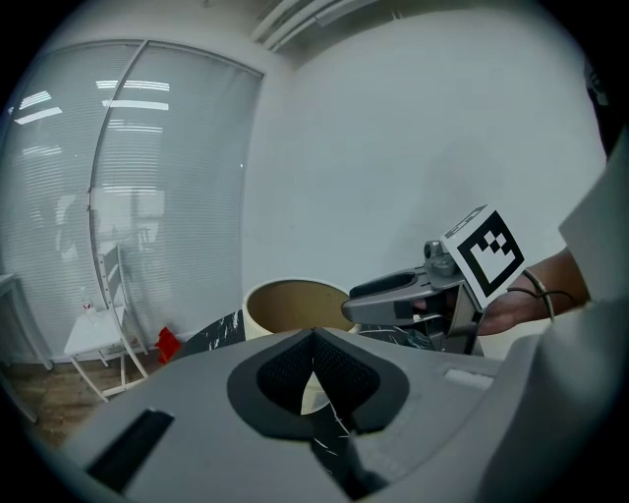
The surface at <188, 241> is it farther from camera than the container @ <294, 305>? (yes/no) yes
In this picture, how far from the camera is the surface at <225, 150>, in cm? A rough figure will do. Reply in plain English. The z-distance from the camera to the surface at <225, 150> is 89 centimeters.
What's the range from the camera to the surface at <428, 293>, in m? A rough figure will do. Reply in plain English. The distance from the camera to the surface at <428, 293> is 0.11 meters.
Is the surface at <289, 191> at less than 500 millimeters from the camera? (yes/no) no
